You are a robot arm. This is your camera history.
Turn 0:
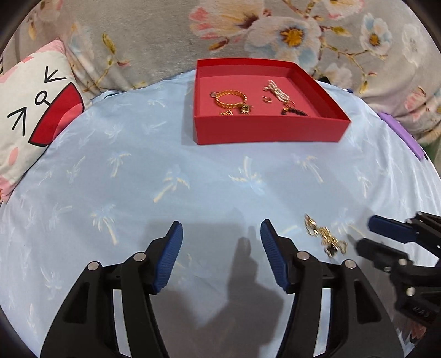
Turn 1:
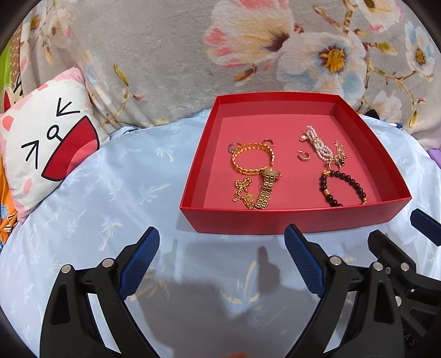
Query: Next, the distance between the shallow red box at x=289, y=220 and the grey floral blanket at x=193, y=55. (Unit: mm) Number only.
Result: 338
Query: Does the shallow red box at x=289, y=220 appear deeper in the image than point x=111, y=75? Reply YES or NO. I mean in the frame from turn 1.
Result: NO
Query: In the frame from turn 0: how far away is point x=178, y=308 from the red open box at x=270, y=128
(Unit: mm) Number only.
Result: 222
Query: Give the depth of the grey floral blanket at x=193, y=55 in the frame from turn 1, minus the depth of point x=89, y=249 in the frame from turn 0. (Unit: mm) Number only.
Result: 152
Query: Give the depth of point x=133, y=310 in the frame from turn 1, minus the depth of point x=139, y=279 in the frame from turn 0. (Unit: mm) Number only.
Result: 45
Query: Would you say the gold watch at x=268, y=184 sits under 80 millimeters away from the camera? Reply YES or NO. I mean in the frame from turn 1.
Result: NO
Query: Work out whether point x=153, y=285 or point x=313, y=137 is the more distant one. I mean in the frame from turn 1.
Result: point x=313, y=137
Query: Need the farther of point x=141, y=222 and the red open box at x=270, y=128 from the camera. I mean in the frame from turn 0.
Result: red open box at x=270, y=128
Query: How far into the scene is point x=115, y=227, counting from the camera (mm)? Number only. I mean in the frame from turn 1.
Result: 178
